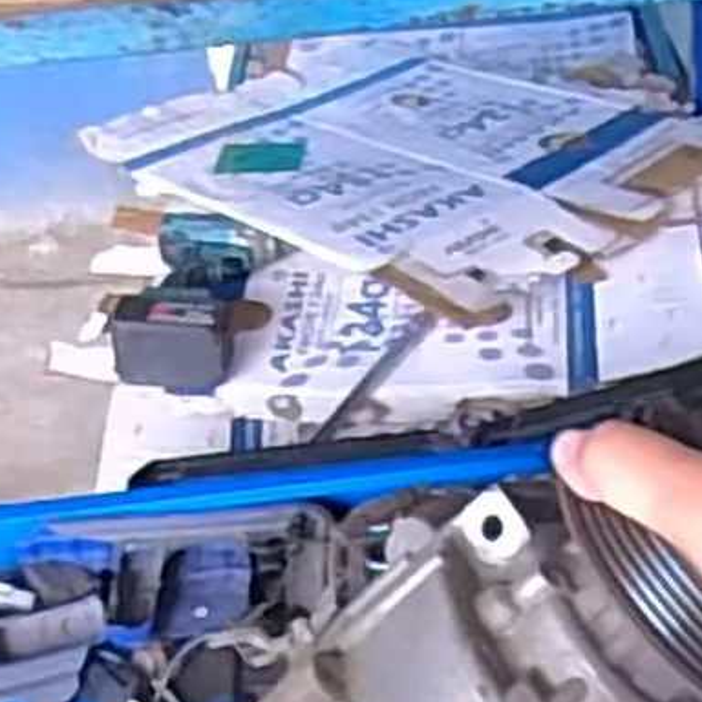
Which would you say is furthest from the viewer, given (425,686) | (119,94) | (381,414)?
(119,94)

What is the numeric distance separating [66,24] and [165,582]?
0.807 ft

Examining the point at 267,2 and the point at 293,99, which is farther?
the point at 293,99

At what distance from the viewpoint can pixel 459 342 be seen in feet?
4.423

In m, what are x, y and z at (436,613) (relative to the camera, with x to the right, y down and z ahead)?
(0.025, 0.076, 0.395)

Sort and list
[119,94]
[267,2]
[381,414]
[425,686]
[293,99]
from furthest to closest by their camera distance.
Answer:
[119,94] → [293,99] → [381,414] → [267,2] → [425,686]

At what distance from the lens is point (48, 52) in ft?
1.945

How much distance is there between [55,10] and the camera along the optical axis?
23.14 inches

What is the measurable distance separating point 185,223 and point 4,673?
0.898m

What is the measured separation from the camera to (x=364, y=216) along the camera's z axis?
140.8 centimetres

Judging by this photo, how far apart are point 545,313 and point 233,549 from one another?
0.773m

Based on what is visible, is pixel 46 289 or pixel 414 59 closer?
pixel 414 59

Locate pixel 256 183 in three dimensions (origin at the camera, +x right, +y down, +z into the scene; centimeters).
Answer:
(-10.2, -18.3, 151.1)

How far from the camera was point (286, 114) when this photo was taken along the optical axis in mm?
1700

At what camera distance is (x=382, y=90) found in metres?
1.720

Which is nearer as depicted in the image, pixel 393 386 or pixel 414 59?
pixel 393 386

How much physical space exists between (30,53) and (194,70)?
5.126 ft

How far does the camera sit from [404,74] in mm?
1778

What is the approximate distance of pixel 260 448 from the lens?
1280mm

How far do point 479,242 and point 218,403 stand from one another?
30.5 centimetres

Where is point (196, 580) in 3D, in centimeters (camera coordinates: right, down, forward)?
(-7.0, 10.5, 62.9)

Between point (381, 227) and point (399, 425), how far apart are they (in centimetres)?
21.7

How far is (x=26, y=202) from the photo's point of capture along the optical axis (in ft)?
7.644
